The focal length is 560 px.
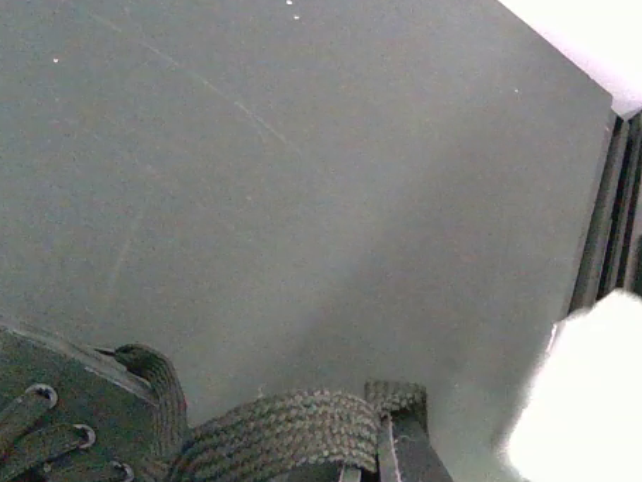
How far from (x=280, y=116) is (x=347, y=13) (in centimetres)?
13.0

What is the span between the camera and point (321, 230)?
0.966 ft

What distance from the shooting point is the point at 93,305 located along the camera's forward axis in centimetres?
22.8

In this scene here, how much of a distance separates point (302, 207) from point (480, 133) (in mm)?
174

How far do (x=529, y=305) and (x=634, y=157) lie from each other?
266 millimetres

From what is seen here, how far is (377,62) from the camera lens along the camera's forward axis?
388mm

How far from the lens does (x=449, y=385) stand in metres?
0.28

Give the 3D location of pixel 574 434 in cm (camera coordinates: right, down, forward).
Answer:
(3.3, 2.5, 7.0)

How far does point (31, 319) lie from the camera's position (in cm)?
21.7

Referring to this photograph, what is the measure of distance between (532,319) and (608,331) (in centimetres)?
27.3

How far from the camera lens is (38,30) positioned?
28.4 centimetres

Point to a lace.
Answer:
(281, 431)

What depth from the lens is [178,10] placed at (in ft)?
1.09

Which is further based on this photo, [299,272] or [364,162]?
[364,162]

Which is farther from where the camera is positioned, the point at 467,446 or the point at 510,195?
the point at 510,195

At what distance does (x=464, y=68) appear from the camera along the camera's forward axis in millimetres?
433

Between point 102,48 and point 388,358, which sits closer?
point 388,358

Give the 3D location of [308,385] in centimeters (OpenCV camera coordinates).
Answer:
(-0.5, 6.5, 24.9)
